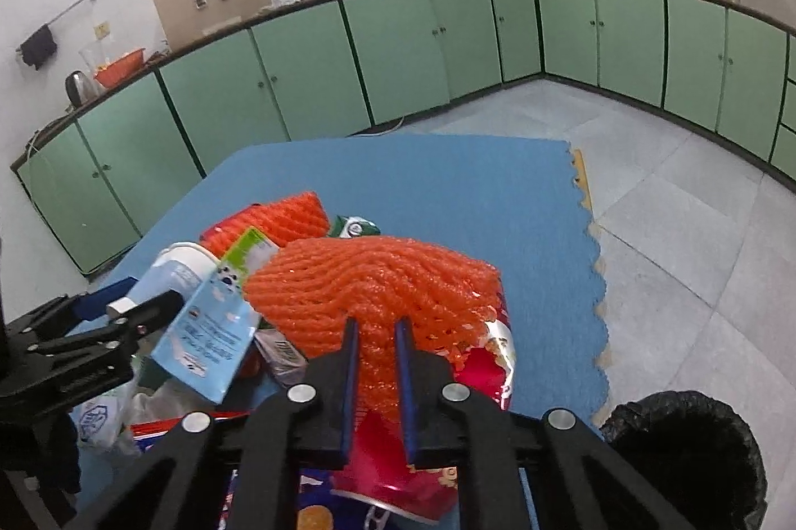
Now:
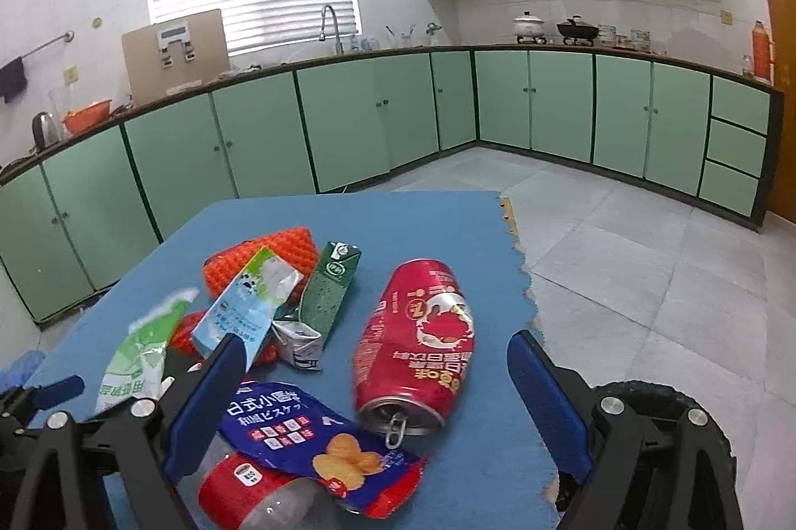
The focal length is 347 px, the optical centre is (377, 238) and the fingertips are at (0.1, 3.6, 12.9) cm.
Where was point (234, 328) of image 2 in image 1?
[207, 342]
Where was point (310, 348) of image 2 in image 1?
[293, 375]
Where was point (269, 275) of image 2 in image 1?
[256, 266]
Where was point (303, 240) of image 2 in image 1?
[308, 211]
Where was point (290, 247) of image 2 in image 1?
[290, 222]
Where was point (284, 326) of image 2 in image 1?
[268, 341]
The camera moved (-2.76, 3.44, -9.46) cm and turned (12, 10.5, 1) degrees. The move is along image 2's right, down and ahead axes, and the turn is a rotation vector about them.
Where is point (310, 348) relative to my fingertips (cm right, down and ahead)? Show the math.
Match in image 1: (293, 375)
Lens distortion: small
Without the rotation = (293, 375) rotated by (-12, -10.5, -1) degrees = (210, 484)
Shift in y = 484 - 348 = 136 px
Pixels from centre = 484 - 238 = 246 px
Depth = (focal length * move down - pixels from centre * move ahead) / shift = (347 * 3.44 - 246 * (-9.46)) / 136 = (1193.68 - (-2327.16)) / 136 = 3520.84 / 136 = 25.9 cm
Right of the camera ~ -5.3 cm
Down from the camera ~ 8.7 cm
From the fingertips = (right, down, depth) - fingertips = (-5.3, 8.7, 25.9) - (0.1, 3.6, 12.9) = (-5.4, 5.1, 13.0) cm
Would closing now pinch that exact spot? no
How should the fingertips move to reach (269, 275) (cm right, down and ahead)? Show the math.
Match in image 1: (256, 266)
Lens distortion: small
Without the rotation = (256, 266) rotated by (-12, -10.5, -1) degrees = (173, 351)
Shift in x = 173 - 269 = -96 px
Pixels from centre = 173 - 377 = -204 px
Depth = (focal length * move right - pixels from centre * move ahead) / shift = (347 * (-2.76) - (-204) * (-9.46)) / (-96) = (-957.72 - 1929.84) / (-96) = -2887.56 / (-96) = 30.1 cm
Right of the camera ~ -9.7 cm
Down from the camera ~ 3.4 cm
From the fingertips = (right, down, depth) - fingertips = (-9.7, 3.4, 30.1) - (0.1, 3.6, 12.9) = (-9.8, -0.2, 17.2) cm
Would closing now pinch that exact spot? no
